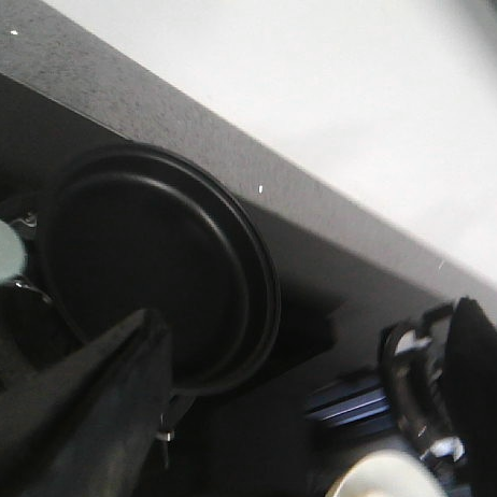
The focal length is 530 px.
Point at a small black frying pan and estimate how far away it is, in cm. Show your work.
Pixel: (140, 231)
Opposite edges: (42, 199), (276, 329)
Size in the image = √((276 - 42)² + (329 - 199)²) = 268 px
Actual size ≈ 16.2 cm
Distance = focal length × actual size / size in the image = 530 × 16.2 / 268 = 32.0 cm
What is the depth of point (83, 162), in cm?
30.2
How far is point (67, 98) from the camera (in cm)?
43.3
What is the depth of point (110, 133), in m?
0.448
